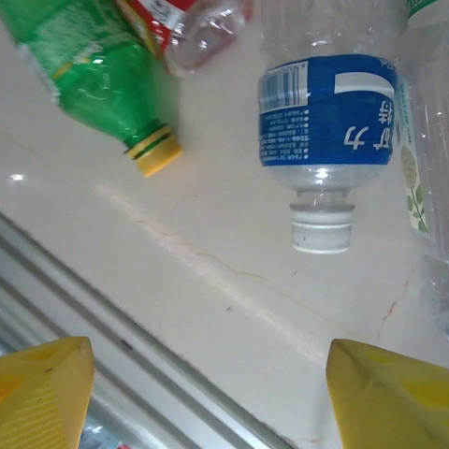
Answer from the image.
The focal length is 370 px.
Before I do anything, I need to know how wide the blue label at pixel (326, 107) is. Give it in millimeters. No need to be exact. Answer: 59 mm
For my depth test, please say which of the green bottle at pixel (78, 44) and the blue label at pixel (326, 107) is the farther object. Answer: the green bottle
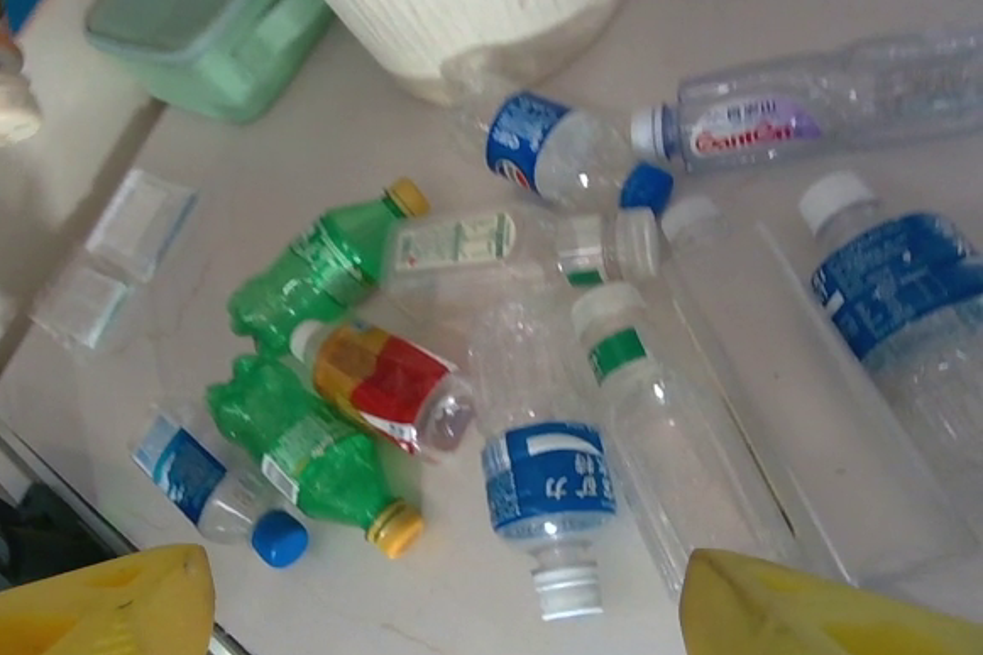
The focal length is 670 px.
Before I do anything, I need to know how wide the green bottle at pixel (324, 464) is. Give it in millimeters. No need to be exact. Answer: 56 mm
